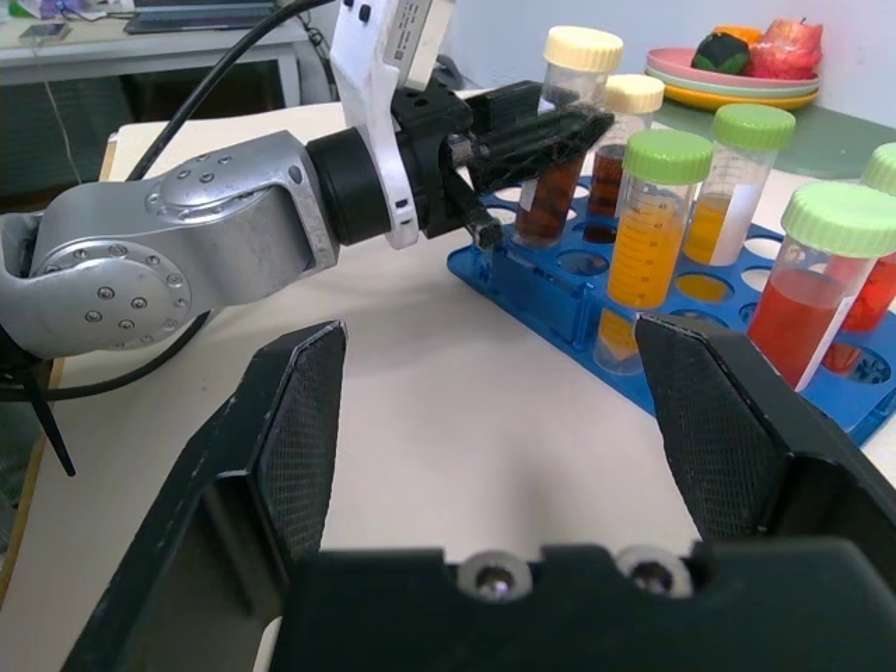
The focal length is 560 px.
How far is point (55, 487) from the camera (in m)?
0.232
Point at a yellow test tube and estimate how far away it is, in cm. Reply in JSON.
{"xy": [667, 161], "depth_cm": 21.0}
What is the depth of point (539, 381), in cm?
28.1
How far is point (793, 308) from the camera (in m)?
0.191
